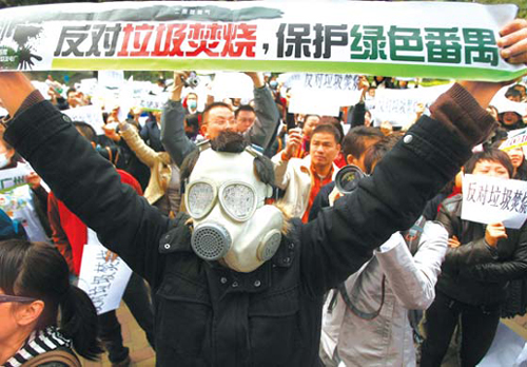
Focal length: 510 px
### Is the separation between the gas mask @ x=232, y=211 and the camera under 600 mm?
no

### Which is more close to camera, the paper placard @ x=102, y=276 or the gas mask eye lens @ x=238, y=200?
The gas mask eye lens is closer.

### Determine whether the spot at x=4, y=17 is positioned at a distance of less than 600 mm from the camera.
no

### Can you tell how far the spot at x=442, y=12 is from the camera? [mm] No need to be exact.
Maybe 962 mm.

